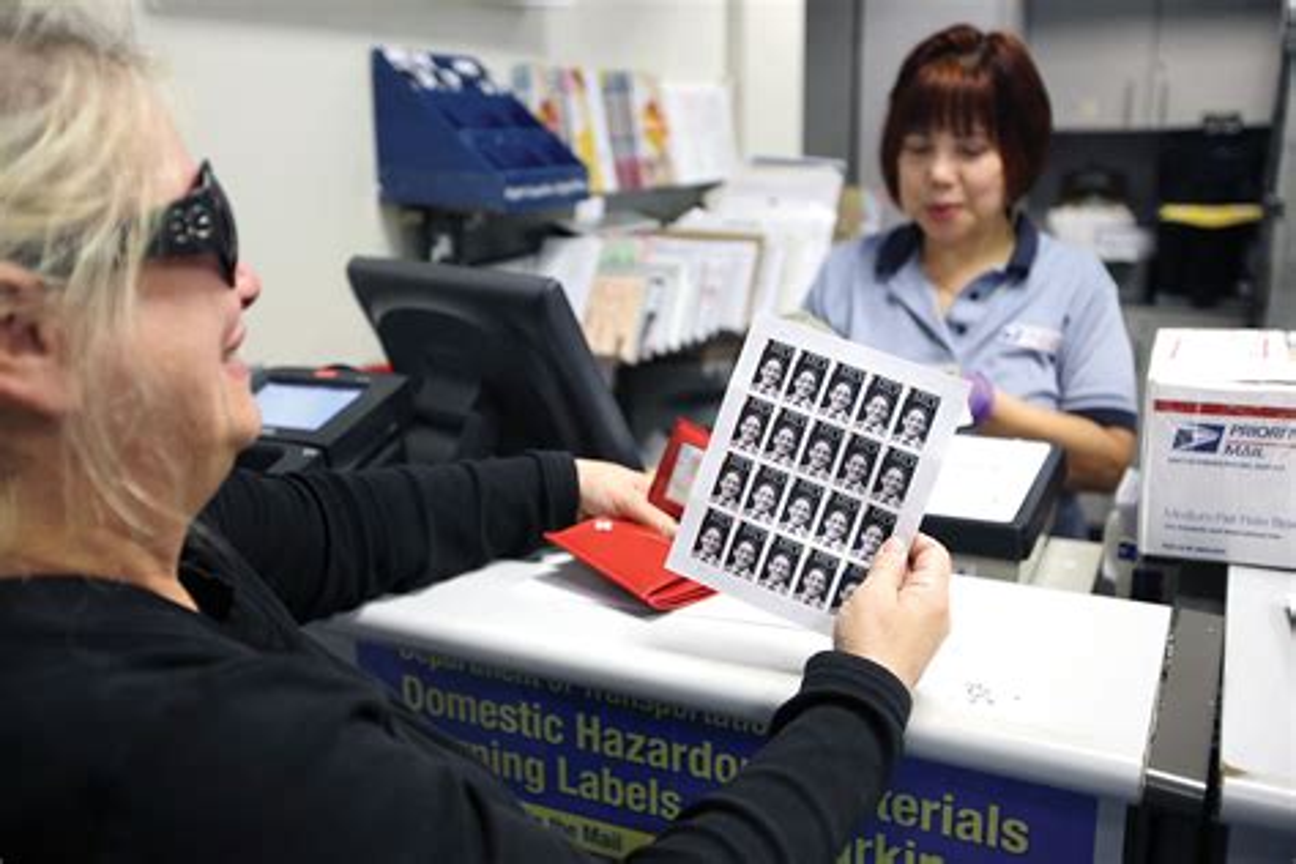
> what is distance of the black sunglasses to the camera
About 1.18m.
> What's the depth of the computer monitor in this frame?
About 1.74m.
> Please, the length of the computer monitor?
About 0.35m.
